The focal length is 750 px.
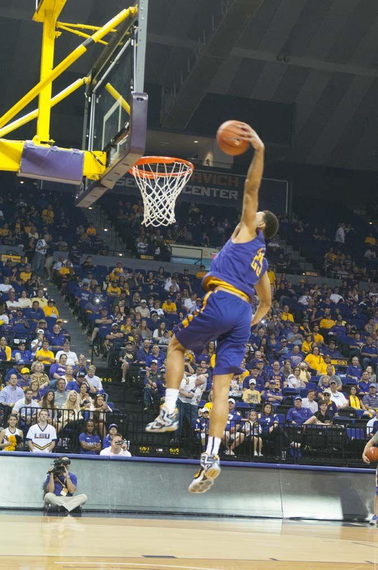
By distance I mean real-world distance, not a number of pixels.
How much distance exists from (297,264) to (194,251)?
14.2 feet

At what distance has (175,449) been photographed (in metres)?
14.3

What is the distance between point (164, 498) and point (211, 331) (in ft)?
26.3

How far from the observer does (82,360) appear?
16.4 m

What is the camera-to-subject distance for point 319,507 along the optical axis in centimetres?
1388

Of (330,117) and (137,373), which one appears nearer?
(137,373)

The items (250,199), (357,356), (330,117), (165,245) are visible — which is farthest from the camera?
(330,117)

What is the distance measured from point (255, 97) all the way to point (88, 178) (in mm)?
24063

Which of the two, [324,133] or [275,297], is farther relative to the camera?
[324,133]

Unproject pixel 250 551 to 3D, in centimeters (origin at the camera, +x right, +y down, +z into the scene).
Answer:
(65, 278, 787)

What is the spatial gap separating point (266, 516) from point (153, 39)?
63.6 feet

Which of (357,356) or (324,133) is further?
(324,133)

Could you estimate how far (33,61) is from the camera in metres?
28.9

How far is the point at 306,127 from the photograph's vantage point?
34.1 metres

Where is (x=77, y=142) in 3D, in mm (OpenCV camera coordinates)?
(-4750, -6030, 31938)

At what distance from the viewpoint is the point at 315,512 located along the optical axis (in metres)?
13.9

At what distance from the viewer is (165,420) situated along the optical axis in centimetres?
574

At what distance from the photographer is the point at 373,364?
2136cm

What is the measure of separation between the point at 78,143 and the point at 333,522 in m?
22.3

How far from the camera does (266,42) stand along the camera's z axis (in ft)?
92.5

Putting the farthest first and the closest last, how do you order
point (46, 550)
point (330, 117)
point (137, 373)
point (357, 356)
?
point (330, 117)
point (357, 356)
point (137, 373)
point (46, 550)

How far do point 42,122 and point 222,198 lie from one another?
2431cm

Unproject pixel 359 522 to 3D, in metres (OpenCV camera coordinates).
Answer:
(3.09, 4.29, 13.62)
